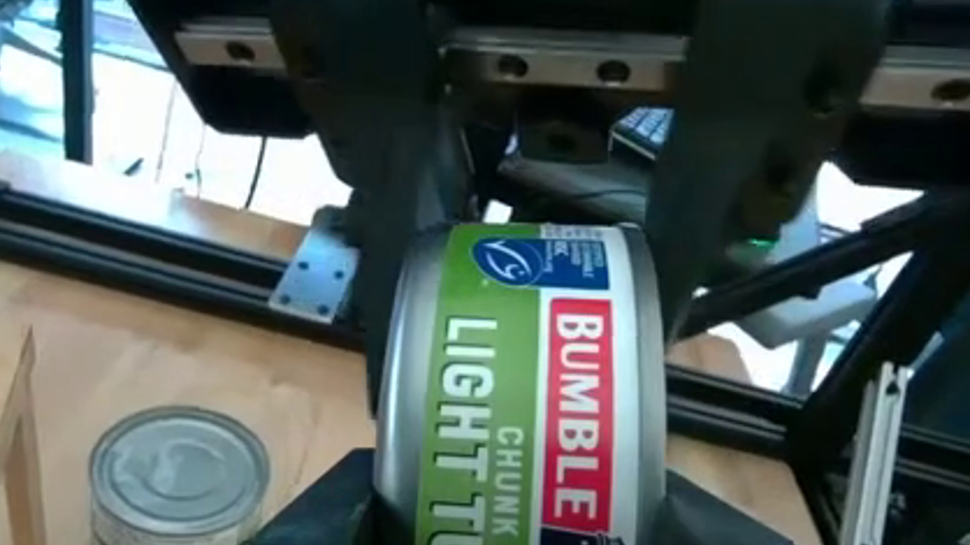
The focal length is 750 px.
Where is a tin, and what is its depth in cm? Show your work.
Position in the image: (523, 376)
Endpoints: (375, 485), (663, 495)
Apparent size = sqrt((663 - 375)^2 + (495 - 485)^2) = 288 px
Physical size ≈ 3.3 cm
Distance = focal length * physical size / apparent size = 750 * 3.3 / 288 = 8.6 cm
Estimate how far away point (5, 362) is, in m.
0.246
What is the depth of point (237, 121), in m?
0.168
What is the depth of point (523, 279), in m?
0.095
